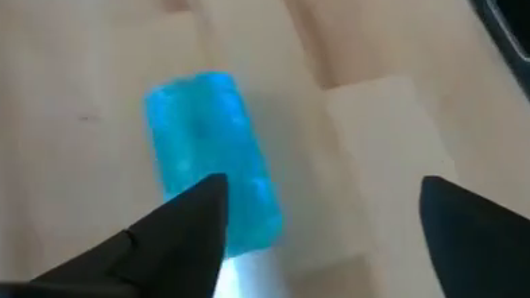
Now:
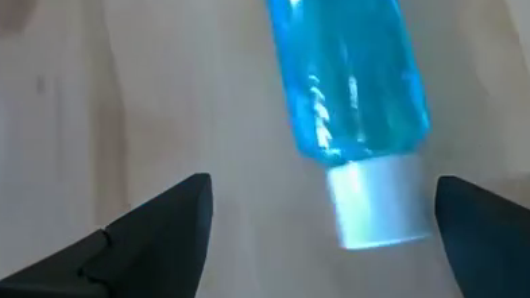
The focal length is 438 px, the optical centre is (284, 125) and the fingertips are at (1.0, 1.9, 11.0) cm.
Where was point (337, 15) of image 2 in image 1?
[207, 146]
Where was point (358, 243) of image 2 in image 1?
out of view
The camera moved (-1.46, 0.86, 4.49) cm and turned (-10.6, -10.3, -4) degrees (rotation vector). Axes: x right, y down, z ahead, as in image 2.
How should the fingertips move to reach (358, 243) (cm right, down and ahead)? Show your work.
In image 1: out of view, so can't triangulate
Depth ≈ 10.9 cm
Right of the camera = (x - centre x) · depth / focal length = (358 - 284) · 10.9 / 438 = 1.8 cm
Down from the camera = (y - centre y) · depth / focal length = (243 - 125) · 10.9 / 438 = 2.9 cm
From the fingertips = (right, down, depth) - fingertips = (1.8, 2.9, 10.9) - (1.0, 1.9, 11.0) = (0.8, 1.0, -0.1) cm
Would the fingertips close on that exact spot? yes
